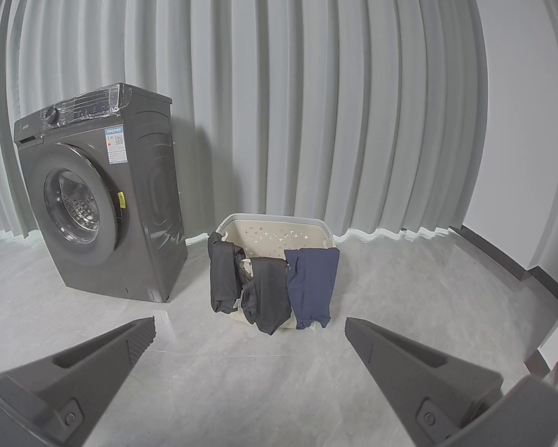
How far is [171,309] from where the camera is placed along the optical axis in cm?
73.0

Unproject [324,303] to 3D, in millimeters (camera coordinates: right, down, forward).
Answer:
(133, 227, 562)

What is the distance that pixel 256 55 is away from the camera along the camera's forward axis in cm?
81.4

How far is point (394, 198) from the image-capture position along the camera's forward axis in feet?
4.379

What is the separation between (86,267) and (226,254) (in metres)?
0.657

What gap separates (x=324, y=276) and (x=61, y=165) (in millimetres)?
890

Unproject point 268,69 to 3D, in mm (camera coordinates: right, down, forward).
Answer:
(-29, -800, 904)

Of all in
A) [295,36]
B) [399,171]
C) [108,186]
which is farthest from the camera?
[399,171]

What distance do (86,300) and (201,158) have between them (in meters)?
0.946

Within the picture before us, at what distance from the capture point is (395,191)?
51.75 inches

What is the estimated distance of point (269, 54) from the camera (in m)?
0.874

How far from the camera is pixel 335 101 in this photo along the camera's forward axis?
3.350 ft

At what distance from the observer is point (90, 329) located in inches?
21.10

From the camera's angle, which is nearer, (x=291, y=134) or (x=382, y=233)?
(x=291, y=134)

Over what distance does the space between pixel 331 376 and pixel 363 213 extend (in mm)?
1048

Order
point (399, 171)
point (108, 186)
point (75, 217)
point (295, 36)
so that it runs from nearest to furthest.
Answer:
1. point (108, 186)
2. point (75, 217)
3. point (295, 36)
4. point (399, 171)

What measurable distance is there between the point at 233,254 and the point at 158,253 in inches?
14.02

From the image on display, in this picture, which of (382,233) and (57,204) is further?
(382,233)

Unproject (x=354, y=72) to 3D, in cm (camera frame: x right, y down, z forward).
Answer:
(43.9, -80.9, 94.0)

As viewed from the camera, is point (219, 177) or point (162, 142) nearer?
point (162, 142)

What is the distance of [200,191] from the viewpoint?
1.151 meters

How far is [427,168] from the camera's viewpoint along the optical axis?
1.243m

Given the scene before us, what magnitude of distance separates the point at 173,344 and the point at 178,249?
1.513ft
